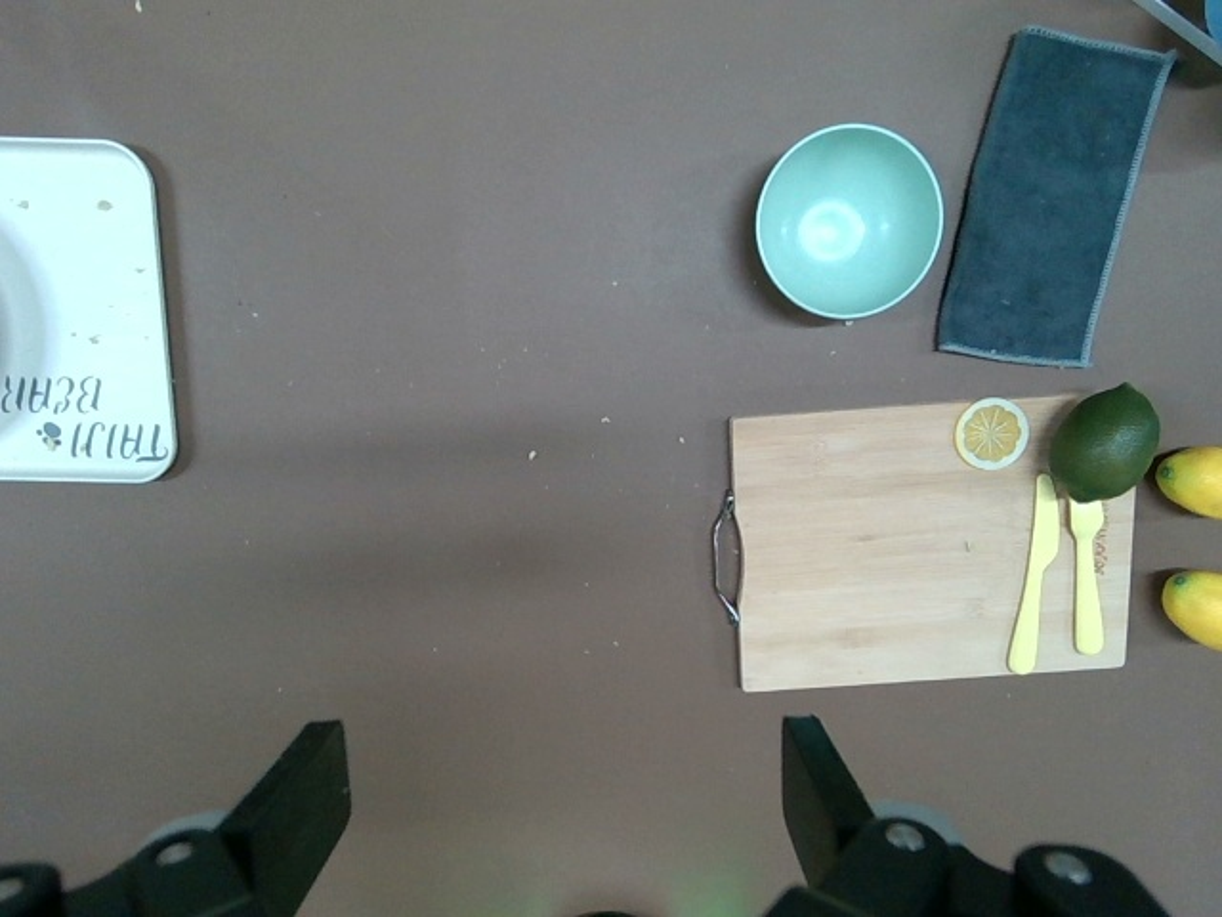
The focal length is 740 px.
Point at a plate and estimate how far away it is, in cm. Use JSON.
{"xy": [86, 383], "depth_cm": 59.1}
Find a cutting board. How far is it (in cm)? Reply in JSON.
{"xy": [884, 549], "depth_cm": 60.7}
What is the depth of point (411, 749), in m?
0.654
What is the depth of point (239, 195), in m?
0.568
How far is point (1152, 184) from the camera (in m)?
0.562
